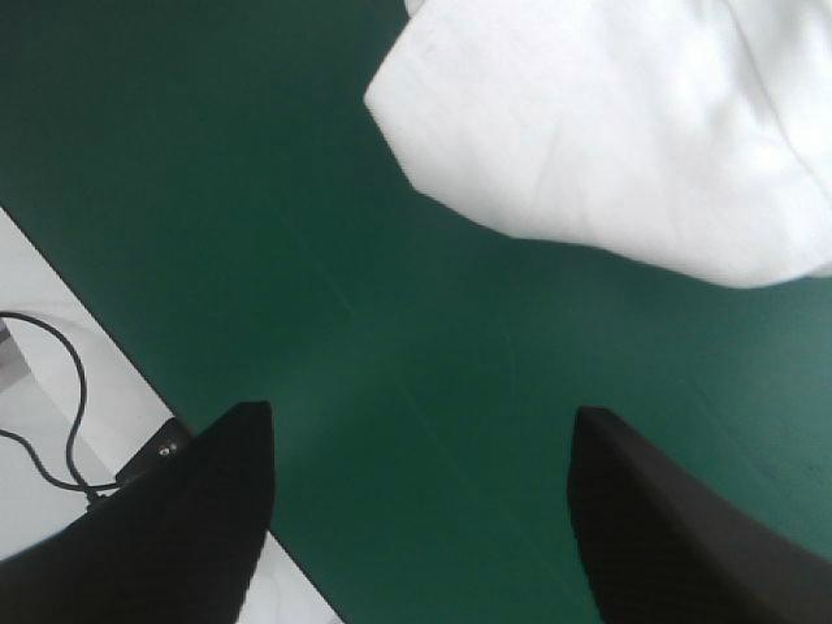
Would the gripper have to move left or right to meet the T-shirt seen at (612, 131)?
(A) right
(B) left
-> A
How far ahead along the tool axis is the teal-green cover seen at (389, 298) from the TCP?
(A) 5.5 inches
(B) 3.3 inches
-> B
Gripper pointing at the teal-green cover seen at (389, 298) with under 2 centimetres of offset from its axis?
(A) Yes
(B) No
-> A
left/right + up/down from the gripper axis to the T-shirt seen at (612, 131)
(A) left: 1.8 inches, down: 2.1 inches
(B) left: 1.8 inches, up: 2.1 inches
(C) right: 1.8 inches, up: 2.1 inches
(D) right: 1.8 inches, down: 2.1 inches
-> C
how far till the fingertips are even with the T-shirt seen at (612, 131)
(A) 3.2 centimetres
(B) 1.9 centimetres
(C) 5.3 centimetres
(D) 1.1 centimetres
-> C
